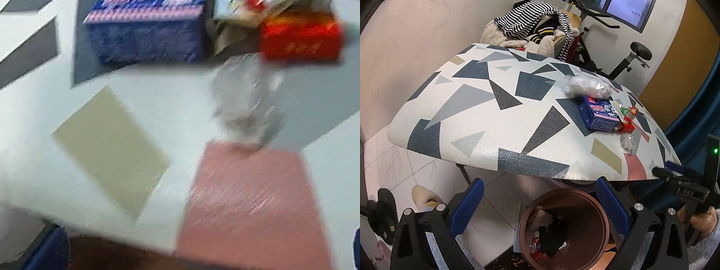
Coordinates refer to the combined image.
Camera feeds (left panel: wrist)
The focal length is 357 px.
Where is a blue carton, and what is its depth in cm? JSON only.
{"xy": [149, 17], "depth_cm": 22.5}
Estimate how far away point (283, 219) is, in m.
0.181
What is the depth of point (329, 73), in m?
0.236
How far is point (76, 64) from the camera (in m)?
0.264
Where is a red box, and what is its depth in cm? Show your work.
Location: (303, 37)
Opposite edges: (300, 61), (302, 12)
Apparent span = sqrt((302 - 300)^2 + (61 - 12)^2) = 49 px
Physical span ≈ 3.4 cm
Distance = focal length * physical span / apparent span = 357 * 3.4 / 49 = 24.8 cm
